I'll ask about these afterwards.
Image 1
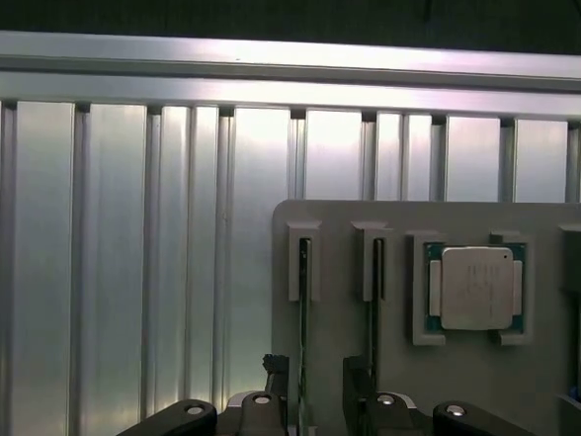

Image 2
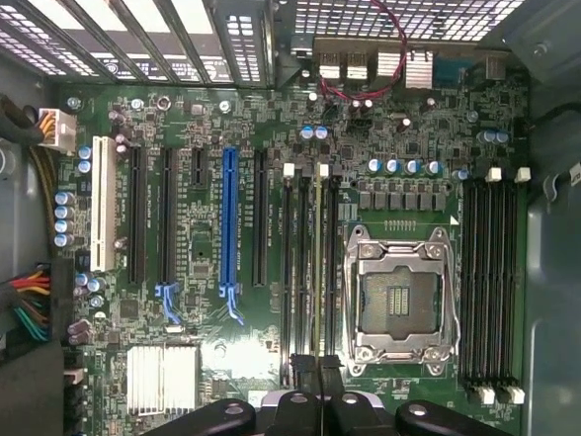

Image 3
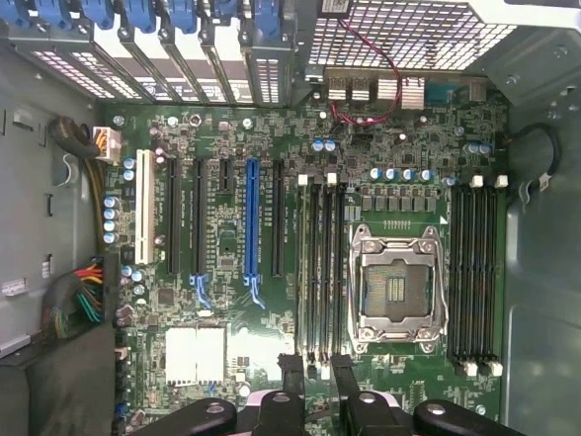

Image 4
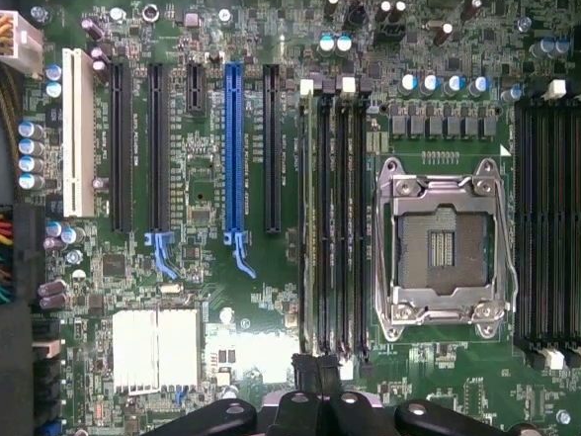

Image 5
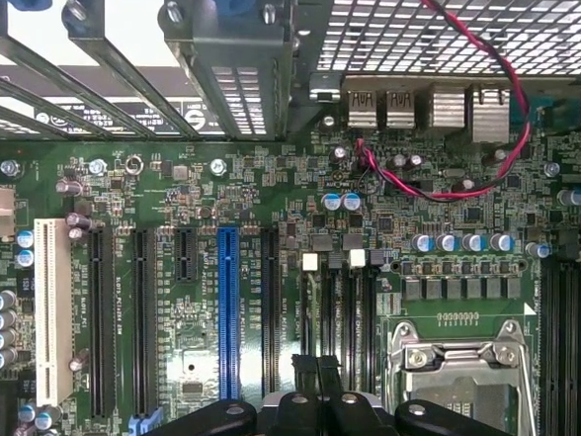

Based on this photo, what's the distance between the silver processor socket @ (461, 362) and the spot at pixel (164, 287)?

about 153 mm

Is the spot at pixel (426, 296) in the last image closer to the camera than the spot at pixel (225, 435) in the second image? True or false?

false

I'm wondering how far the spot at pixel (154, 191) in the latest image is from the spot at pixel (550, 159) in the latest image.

about 204 mm

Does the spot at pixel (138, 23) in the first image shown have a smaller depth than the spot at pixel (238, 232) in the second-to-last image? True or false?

false

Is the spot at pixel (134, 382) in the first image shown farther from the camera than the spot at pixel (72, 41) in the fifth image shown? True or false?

true

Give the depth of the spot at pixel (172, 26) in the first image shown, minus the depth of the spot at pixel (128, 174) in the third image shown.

756 mm

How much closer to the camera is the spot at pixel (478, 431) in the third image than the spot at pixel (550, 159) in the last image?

116 mm

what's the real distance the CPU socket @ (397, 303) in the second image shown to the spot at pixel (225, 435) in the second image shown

about 201 mm

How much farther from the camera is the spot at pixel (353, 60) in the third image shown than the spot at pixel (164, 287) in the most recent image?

71 mm

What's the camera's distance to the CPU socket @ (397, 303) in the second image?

about 265 mm

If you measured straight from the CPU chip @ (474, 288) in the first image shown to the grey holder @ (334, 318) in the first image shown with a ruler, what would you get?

about 74 mm

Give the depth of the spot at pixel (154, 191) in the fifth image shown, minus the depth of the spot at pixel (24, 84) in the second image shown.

-45 mm

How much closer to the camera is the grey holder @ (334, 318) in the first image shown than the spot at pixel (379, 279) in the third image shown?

102 mm

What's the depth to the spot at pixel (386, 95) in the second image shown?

about 268 mm

